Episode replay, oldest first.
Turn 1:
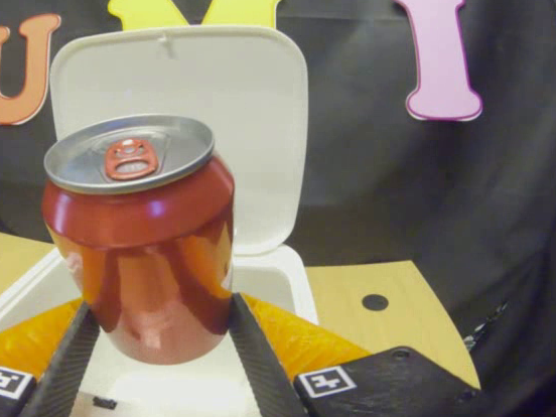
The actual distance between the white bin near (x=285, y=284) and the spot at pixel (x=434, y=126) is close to 46.9 cm.
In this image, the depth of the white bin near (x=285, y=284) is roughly 24.1 cm.
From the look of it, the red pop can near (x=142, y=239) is 7.4 cm from the camera.
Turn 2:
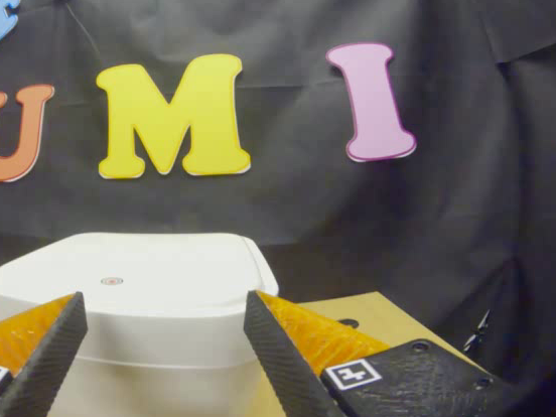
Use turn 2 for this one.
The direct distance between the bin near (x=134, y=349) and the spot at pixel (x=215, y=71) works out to 65.4 cm.
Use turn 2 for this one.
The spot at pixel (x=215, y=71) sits 63.8 cm from the camera.
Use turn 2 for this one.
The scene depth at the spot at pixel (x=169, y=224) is 66.9 cm.
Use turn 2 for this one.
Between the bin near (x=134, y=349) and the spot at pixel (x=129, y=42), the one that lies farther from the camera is the spot at pixel (x=129, y=42).
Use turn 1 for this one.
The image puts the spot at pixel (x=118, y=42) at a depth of 17.0 cm.
